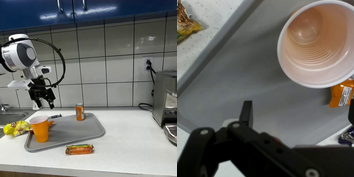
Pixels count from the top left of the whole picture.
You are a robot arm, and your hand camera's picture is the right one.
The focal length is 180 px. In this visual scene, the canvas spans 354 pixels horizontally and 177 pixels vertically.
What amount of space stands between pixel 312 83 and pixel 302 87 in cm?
13.5

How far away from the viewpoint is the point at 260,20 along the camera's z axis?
0.940 feet

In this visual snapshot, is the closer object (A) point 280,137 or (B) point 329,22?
(B) point 329,22

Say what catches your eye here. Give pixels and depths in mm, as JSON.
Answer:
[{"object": "orange snack packet", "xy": [345, 94], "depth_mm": 303}]

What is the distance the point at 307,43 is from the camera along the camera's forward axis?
293 millimetres

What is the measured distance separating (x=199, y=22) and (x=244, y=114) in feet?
0.743

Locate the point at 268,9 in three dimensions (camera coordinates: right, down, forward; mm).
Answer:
(4, -122, 277)

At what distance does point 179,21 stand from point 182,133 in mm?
272

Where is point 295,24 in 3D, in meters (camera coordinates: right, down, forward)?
(0.048, -0.103, 0.284)

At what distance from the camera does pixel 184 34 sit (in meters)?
0.285

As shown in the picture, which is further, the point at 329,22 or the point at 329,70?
the point at 329,22

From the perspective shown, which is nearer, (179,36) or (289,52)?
(289,52)

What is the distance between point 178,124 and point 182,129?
1.4 centimetres

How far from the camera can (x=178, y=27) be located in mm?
276

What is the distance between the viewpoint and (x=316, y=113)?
376mm

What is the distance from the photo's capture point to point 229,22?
284 millimetres

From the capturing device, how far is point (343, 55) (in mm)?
219

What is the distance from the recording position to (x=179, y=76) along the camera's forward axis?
35.2 cm
